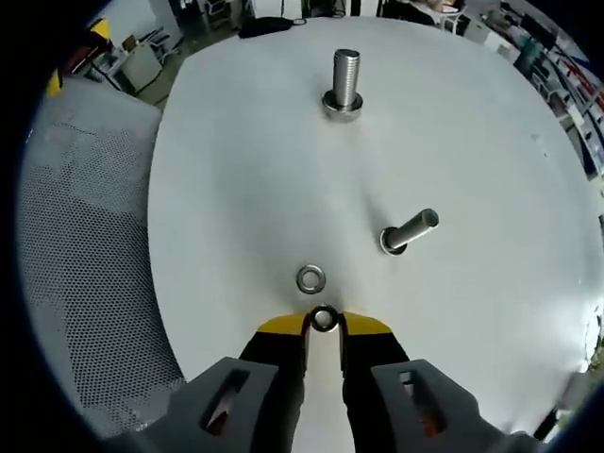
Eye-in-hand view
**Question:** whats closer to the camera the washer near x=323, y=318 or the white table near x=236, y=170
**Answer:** It's the washer.

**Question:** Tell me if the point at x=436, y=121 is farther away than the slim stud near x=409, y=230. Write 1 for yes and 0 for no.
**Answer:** 1

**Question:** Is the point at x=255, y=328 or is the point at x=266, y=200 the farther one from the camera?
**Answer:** I'd go with the point at x=266, y=200.

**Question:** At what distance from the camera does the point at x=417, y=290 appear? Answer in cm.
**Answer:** Close to 12.1 centimeters.

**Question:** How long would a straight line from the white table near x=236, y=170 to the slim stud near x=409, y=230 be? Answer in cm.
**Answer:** About 13.5 centimeters apart.

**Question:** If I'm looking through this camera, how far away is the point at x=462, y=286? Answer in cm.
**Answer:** Looks like 11.9 centimeters.

